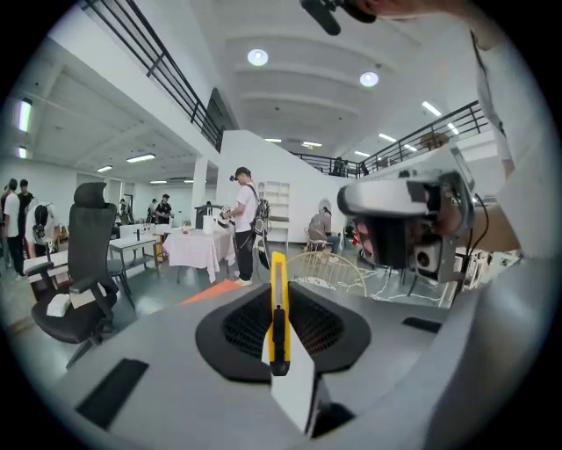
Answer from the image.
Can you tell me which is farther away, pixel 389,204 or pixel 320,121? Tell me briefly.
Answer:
pixel 320,121
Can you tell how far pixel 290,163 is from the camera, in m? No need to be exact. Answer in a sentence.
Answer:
Pixel 290,163 sits about 3.8 m away.
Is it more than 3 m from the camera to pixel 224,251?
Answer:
no
